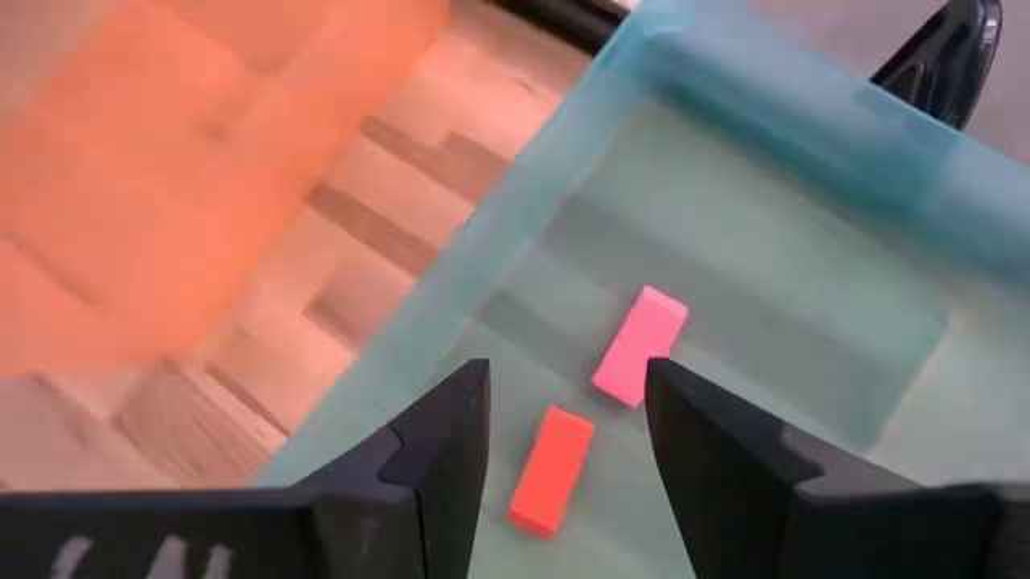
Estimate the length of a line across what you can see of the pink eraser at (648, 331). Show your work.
Actual size ≈ 5.0 cm
Opposite edges: (613, 396), (669, 296)
Apparent size = √((669 − 613)² + (396 − 296)²) = 115 px
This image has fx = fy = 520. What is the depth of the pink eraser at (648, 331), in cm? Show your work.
Depth = focal length × actual size ÷ apparent size = 520 × 5.0 ÷ 115 = 22.6 cm
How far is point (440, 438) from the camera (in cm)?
7.0
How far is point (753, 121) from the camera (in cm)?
23.1
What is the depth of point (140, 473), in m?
0.23
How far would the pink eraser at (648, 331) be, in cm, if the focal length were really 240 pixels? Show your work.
Depth = focal length × actual size ÷ apparent size = 240 × 5.0 ÷ 115 = 10.4 cm
